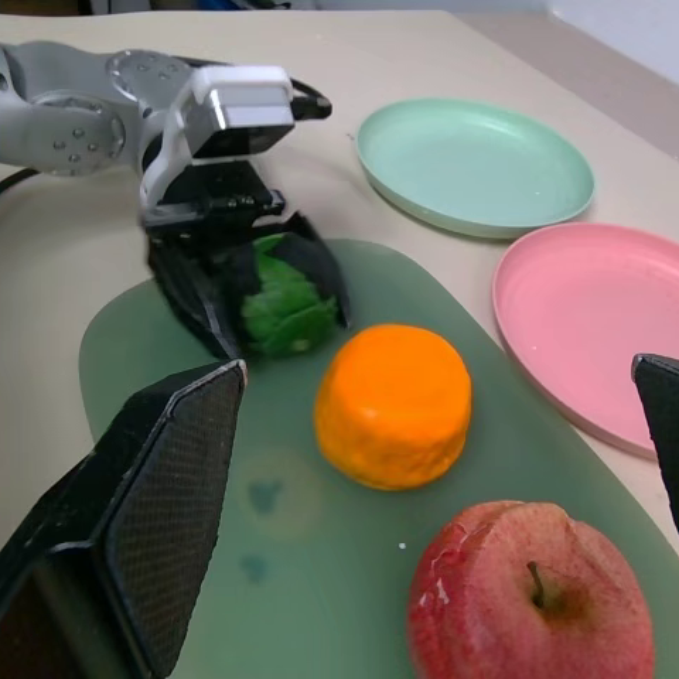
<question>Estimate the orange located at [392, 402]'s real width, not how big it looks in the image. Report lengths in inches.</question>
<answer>2.6 in.</answer>
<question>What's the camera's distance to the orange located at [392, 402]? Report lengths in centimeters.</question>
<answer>22.9 cm.</answer>
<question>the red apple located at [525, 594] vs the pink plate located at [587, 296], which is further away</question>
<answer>The pink plate.</answer>
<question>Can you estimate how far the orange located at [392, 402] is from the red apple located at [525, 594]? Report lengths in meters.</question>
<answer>0.087 m.</answer>
